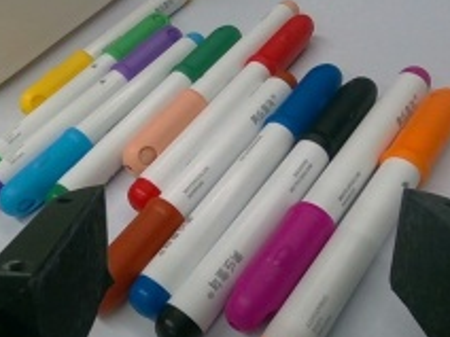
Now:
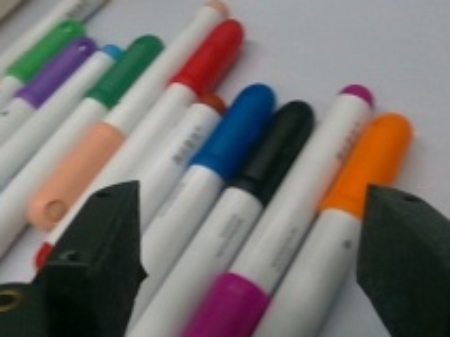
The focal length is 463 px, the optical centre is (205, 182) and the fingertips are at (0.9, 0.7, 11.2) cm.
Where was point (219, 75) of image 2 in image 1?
[291, 58]
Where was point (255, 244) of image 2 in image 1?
[325, 181]
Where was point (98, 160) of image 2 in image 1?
[185, 118]
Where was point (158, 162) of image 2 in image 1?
[237, 120]
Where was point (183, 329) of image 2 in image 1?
[260, 244]
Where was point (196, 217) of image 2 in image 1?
[271, 162]
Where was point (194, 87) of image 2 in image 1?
[269, 66]
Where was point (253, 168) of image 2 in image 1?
[322, 126]
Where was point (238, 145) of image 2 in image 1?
[309, 109]
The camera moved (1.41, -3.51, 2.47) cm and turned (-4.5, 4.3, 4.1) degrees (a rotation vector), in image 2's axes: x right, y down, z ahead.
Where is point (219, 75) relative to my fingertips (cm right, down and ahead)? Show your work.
In image 1: (291, 58)
Lens distortion: small
Corrected for the turn = (291, 58) rotated by (4.5, -4.3, -4.1) degrees = (247, 15)
Disparity in y = 15 − 75 = -60 px
Pixels from centre = 15 − 182 = -167 px
Depth = (focal length × move down − pixels from centre × move ahead) / disparity = (463 × (-3.51) − (-167) × 2.47) / (-60) = (-1625.13 − (-412.49)) / (-60) = -1212.64 / (-60) = 20.2 cm
Right of the camera = (x − centre x) × depth / focal length = (219 − 205) × 20.2 / 463 = 0.6 cm
Down from the camera = (y − centre y) × depth / focal length = (75 − 182) × 20.2 / 463 = -4.7 cm
Offset = (right, down, depth) − fingertips = (0.6, -4.7, 20.2) − (0.9, 0.7, 11.2) = (-0.3, -5.4, 9.0) cm
Between the fingers? no
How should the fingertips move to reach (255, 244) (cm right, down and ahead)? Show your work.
In image 1: (325, 181)
Lens distortion: small
Corrected for the turn = (325, 181) rotated by (4.5, -4.3, -4.1) degrees = (287, 138)
Disparity in y = 138 − 244 = -106 px
Pixels from centre = 138 − 182 = -44 px
Depth = (focal length × move down − pixels from centre × move ahead) / disparity = (463 × (-3.51) − (-44) × 2.47) / (-106) = (-1625.13 − (-108.68)) / (-106) = -1516.45 / (-106) = 14.3 cm
Right of the camera = (x − centre x) × depth / focal length = (255 − 205) × 14.3 / 463 = 1.5 cm
Down from the camera = (y − centre y) × depth / focal length = (244 − 182) × 14.3 / 463 = 1.9 cm
Offset = (right, down, depth) − fingertips = (1.5, 1.9, 14.3) − (0.9, 0.7, 11.2) = (0.6, 1.2, 3.1) cm
Between the fingers? no
